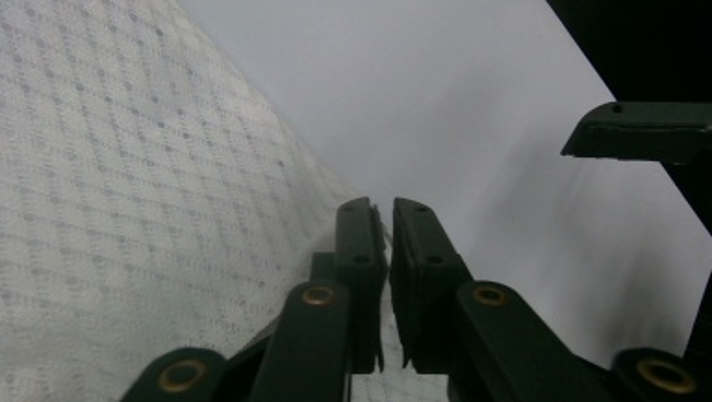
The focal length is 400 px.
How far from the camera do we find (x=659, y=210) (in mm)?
243

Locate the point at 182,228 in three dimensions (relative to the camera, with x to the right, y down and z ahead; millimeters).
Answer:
(-49, 8, 111)

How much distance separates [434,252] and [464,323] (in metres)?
0.017

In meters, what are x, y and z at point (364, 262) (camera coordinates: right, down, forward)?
(0.002, 0.012, 0.079)

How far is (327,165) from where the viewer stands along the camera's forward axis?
139 millimetres

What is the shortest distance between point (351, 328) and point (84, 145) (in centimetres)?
8.9

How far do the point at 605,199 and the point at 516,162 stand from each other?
2.69 inches

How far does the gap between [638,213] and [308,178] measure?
202 mm

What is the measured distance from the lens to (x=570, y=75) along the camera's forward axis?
0.226 metres

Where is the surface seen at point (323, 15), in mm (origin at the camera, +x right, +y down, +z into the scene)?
(-12, -70, 152)

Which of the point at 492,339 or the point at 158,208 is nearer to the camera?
the point at 492,339

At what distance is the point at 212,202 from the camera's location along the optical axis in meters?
0.117

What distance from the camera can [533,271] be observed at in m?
0.178

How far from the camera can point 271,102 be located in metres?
0.134

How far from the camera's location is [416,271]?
7.5 cm

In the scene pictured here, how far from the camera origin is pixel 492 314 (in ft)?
0.208

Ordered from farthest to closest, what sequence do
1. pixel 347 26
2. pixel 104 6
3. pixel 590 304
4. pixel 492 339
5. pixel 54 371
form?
pixel 590 304, pixel 347 26, pixel 104 6, pixel 54 371, pixel 492 339

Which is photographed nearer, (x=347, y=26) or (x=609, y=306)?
(x=347, y=26)

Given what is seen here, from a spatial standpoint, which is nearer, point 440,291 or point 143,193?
point 440,291

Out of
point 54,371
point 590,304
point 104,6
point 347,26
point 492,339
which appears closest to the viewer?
point 492,339

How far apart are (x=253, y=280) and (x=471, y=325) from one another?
74 millimetres

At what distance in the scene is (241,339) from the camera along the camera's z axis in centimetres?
11.2

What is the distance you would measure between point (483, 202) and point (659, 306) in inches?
5.31
